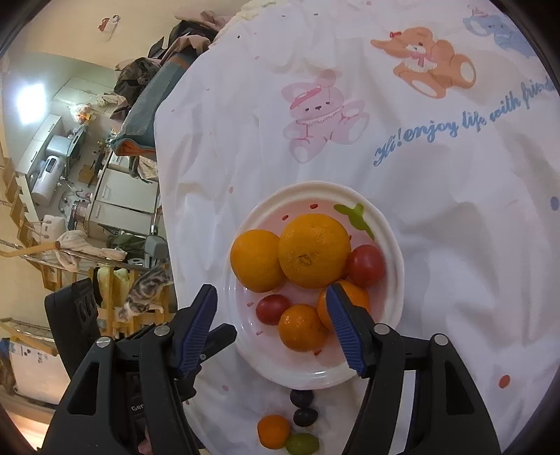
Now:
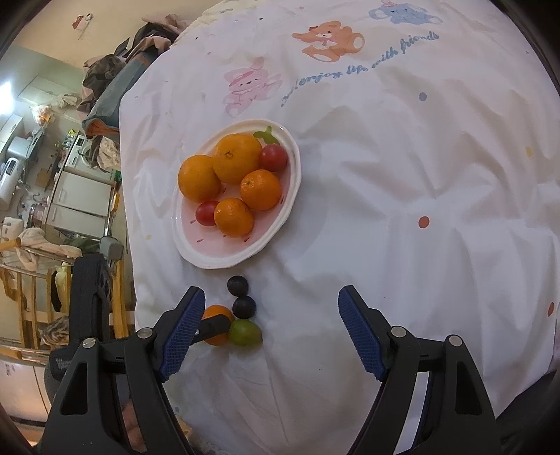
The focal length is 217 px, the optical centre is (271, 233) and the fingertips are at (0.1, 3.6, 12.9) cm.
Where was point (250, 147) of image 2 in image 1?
[336, 251]
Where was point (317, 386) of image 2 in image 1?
out of view
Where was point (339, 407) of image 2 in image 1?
out of view
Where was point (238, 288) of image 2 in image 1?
[301, 401]
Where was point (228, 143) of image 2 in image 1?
[305, 239]
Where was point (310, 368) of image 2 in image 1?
out of view
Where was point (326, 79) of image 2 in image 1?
[442, 137]
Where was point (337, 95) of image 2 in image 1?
[461, 174]
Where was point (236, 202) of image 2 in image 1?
[309, 317]
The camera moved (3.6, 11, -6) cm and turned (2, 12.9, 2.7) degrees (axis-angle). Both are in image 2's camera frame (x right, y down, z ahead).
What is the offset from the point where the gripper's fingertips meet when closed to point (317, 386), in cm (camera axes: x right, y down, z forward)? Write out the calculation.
Match in image 1: out of view, so can't triangulate
Estimated depth ≈ 14.1 cm
Right of the camera ≈ 3.7 cm
Down from the camera ≈ 12.6 cm
Offset = (right, down, depth) - fingertips = (3.7, 12.6, 14.1) - (0.1, 3.6, 12.9) = (3.6, 9.0, 1.2) cm
If I closed now, would that point be between the fingertips? no
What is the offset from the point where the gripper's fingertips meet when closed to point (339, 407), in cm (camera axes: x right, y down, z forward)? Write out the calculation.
Match in image 1: out of view, so can't triangulate
Estimated depth ≈ 12.3 cm
Right of the camera ≈ 5.3 cm
Down from the camera ≈ 13.8 cm
Offset = (right, down, depth) - fingertips = (5.3, 13.8, 12.3) - (0.1, 3.6, 12.9) = (5.2, 10.2, -0.6) cm
If I closed now, would that point be between the fingertips? no
